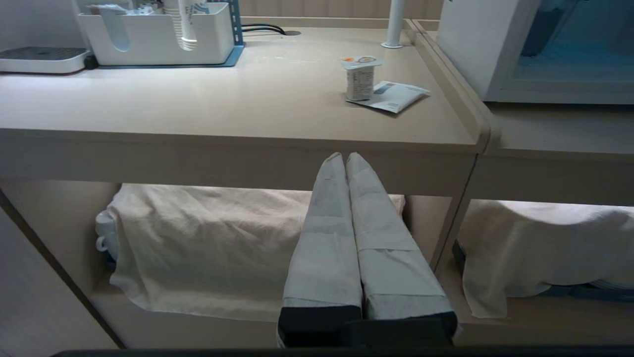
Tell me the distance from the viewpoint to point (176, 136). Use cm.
46.2 centimeters

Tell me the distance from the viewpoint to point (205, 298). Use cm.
78.7 centimeters

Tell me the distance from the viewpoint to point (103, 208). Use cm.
81.4 centimeters

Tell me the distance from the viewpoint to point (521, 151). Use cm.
44.3 centimeters

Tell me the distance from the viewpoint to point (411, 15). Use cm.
96.3 centimeters

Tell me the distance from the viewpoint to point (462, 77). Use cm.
57.7 centimeters

